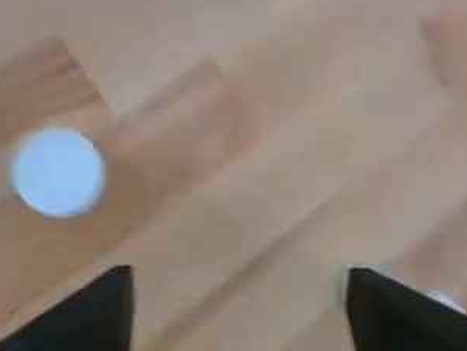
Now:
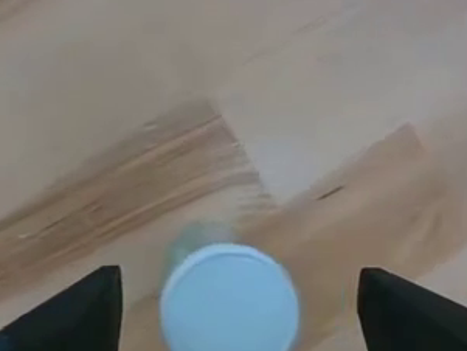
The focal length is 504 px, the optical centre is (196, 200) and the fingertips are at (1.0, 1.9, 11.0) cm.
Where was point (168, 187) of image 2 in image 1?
[29, 105]
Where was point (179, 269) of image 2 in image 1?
[23, 148]
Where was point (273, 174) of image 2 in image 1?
[112, 93]
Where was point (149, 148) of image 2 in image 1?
[13, 76]
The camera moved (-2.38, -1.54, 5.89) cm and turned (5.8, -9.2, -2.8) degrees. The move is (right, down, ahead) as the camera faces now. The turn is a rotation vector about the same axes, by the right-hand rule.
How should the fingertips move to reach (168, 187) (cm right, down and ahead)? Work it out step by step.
In image 1: (29, 105)
Lens distortion: small
Corrected for the turn = (29, 105) rotated by (-5.8, 9.2, 2.8) degrees = (120, 154)
Disparity in x = 120 - 168 = -48 px
Pixels from centre = 120 - 196 = -76 px
Depth = (focal length × move right - pixels from centre × move ahead) / disparity = (504 × (-2.38) - (-76) × 5.89) / (-48) = (-1199.52 - (-447.64)) / (-48) = -751.88 / (-48) = 15.7 cm
Right of the camera = (x - centre x) × depth / focal length = (168 - 196) × 15.7 / 504 = -0.9 cm
Down from the camera = (y - centre y) × depth / focal length = (187 - 200) × 15.7 / 504 = -0.4 cm
Offset = (right, down, depth) - fingertips = (-0.9, -0.4, 15.7) - (1.0, 1.9, 11.0) = (-1.9, -2.3, 4.7) cm
Between the fingers? no
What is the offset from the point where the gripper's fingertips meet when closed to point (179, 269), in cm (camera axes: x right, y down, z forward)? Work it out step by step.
In image 1: (23, 148)
Lens distortion: small
Corrected for the turn = (23, 148) rotated by (-5.8, 9.2, 2.8) degrees = (112, 194)
Disparity in y = 194 - 269 = -75 px
Pixels from centre = 194 - 200 = -6 px
Depth = (focal length × move down - pixels from centre × move ahead) / disparity = (504 × (-1.54) - (-6) × 5.89) / (-75) = (-776.16 - (-35.34)) / (-75) = -740.82 / (-75) = 9.9 cm
Right of the camera = (x - centre x) × depth / focal length = (179 - 196) × 9.9 / 504 = -0.3 cm
Down from the camera = (y - centre y) × depth / focal length = (269 - 200) × 9.9 / 504 = 1.4 cm
Offset = (right, down, depth) - fingertips = (-0.3, 1.4, 9.9) - (1.0, 1.9, 11.0) = (-1.3, -0.5, -1.1) cm
Between the fingers? yes
